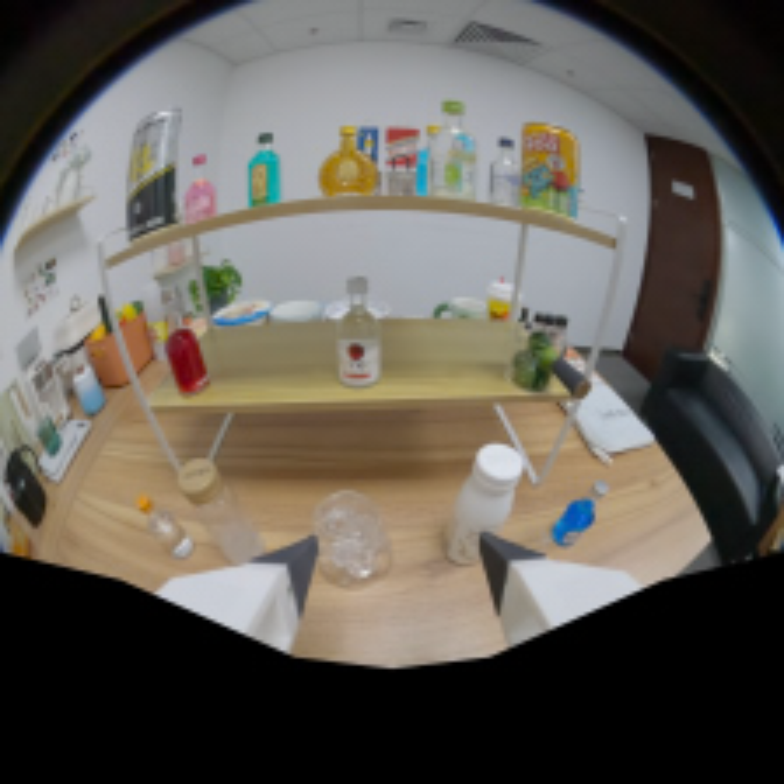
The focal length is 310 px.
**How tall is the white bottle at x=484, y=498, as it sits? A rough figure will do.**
15 cm

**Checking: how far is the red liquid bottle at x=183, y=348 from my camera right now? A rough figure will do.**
24 cm

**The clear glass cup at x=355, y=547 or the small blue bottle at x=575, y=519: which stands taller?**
the small blue bottle

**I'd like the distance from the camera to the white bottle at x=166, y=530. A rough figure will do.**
24 cm

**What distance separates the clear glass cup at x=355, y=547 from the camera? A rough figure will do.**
25 cm

